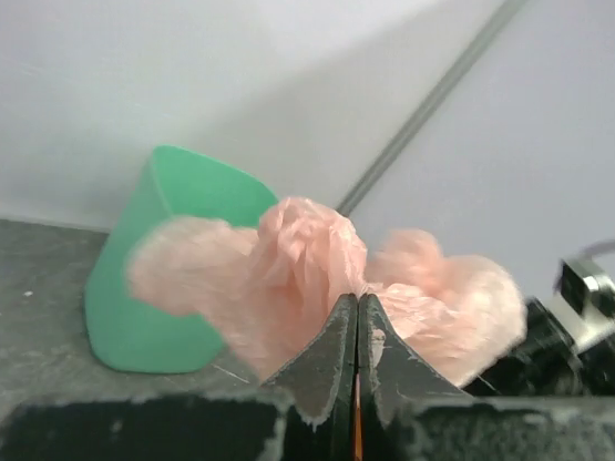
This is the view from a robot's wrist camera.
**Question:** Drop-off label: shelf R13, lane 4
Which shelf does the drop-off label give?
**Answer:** Shelf R13

**Question:** Check whether the distance from the camera to the bin at 140,330 exceeds 100 centimetres. (yes/no)
**Answer:** No.

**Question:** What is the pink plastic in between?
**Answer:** The pink plastic is between the dark fingers of the gripper.

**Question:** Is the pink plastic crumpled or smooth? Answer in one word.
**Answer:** Crumpled

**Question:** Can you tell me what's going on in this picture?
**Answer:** A dark gripper is holding a crumpled piece of thin pink plastic, with a green bin on a dark grey floor behind it and pale panels in the background.

